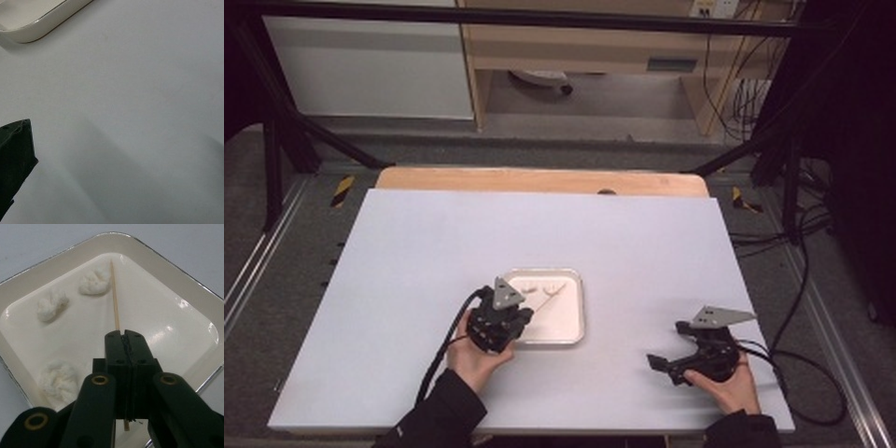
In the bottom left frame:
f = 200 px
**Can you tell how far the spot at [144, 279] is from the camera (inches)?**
7.2 in.

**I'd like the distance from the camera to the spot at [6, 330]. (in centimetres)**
14.8 cm.

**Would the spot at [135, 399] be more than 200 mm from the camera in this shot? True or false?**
False.

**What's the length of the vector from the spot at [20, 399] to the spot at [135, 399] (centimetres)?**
8.4 cm.

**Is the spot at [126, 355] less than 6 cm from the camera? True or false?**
False.

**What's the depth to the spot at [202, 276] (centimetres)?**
19.4 cm.

